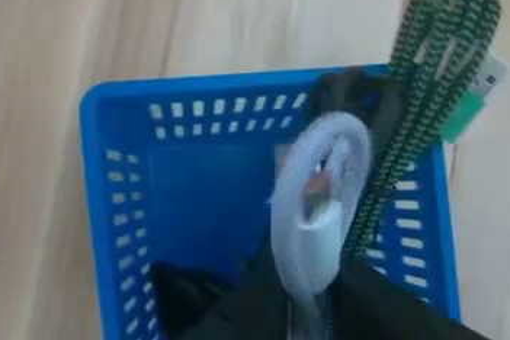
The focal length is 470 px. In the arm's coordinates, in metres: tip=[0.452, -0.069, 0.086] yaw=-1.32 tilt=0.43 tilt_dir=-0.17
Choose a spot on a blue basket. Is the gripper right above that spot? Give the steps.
Blue basket: pixel (183, 135)
Where the gripper would land: (249, 237)
Error right in the picture ≈ -0.029 m
Error up in the picture ≈ 0.041 m
Picture right, in the arm's axes = (cos(yaw), sin(yaw)) = (cos(-1.32), sin(-1.32)) = (0.248, -0.969)
Picture up, in the arm's axes = (-sin(yaw), cos(yaw)) = (0.969, 0.248)
Move = error right × picture right + error up × picture up = -0.029 × (0.248, -0.969) + 0.041 × (0.969, 0.248) = (0.033, 0.038) m
Goal = tip + move = (0.452, -0.069) + (0.033, 0.038) = (0.485, -0.031) m
Length of the move = √(0.033² + 0.038²) = 0.050 m
Lined up (within 0.02 m)? 0.050 ≥ 0.02, so no
